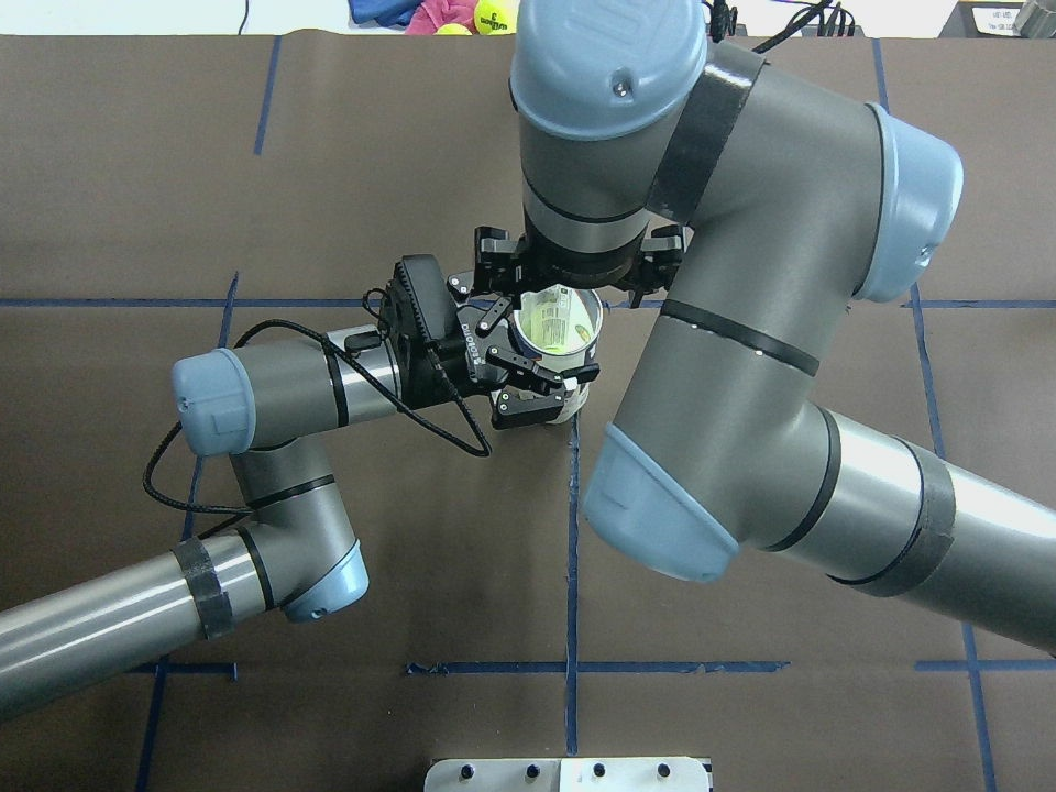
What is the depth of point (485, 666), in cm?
75.8
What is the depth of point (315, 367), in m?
0.567
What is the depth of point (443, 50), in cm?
102.9
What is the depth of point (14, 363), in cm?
86.1
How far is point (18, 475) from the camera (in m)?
0.820
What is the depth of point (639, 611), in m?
0.776
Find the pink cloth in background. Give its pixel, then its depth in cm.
(432, 14), 115.8 cm
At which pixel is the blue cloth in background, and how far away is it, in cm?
(363, 13), 117.5 cm
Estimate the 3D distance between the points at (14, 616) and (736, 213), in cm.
56.6
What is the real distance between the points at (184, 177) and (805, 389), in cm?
90.2
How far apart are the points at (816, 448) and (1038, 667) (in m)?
0.601
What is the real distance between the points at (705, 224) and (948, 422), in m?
0.630
